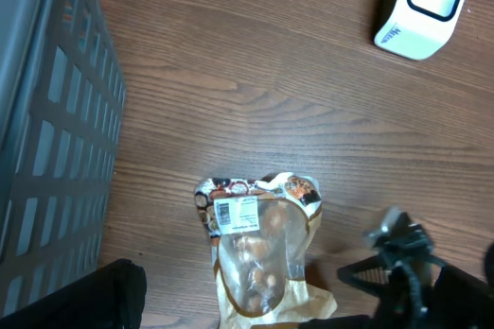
For a two-finger grasp, how wide is the white barcode label near <236, 210> (centimetres)? Somewhere near 4.7 cm.
